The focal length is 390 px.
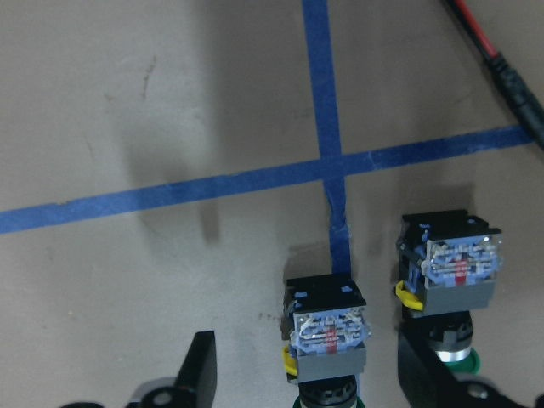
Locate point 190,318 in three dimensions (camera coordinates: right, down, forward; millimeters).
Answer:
(-42, 57, 199)

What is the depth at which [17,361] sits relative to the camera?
19.6 centimetres

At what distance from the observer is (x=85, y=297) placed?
0.19 meters

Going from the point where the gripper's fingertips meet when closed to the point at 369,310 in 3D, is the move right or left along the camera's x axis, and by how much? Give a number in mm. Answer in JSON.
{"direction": "right", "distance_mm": 38}

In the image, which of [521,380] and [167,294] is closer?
[167,294]

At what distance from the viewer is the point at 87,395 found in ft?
0.69

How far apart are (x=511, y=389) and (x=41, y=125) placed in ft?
0.97

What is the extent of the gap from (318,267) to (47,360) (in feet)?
0.47

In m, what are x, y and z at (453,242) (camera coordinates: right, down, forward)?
(0.077, 0.016, 0.169)

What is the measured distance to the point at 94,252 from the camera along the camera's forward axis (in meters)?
0.18

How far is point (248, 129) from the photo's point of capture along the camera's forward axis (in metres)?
0.17

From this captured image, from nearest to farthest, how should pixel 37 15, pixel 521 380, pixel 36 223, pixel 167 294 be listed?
pixel 37 15 → pixel 36 223 → pixel 167 294 → pixel 521 380

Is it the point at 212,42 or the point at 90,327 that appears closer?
the point at 212,42

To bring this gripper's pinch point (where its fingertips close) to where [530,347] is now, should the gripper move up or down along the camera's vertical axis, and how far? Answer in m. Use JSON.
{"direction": "down", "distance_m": 0.027}

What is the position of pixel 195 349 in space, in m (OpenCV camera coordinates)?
(-0.027, 0.050, 0.136)

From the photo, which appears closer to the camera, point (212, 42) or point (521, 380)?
point (212, 42)

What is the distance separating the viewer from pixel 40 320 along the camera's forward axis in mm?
189

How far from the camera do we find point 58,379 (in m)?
0.20

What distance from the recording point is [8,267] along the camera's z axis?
0.585 ft

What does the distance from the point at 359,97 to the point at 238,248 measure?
8.8 centimetres

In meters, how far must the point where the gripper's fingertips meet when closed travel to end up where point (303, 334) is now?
0.02

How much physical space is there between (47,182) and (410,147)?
0.16m

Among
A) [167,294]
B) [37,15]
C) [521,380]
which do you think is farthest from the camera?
[521,380]

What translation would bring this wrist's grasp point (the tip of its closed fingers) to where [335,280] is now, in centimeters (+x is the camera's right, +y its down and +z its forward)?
(1.8, -2.1, 3.5)

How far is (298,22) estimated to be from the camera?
0.16 metres

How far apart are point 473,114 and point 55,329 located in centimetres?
22.2

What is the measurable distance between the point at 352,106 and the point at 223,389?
0.540 feet
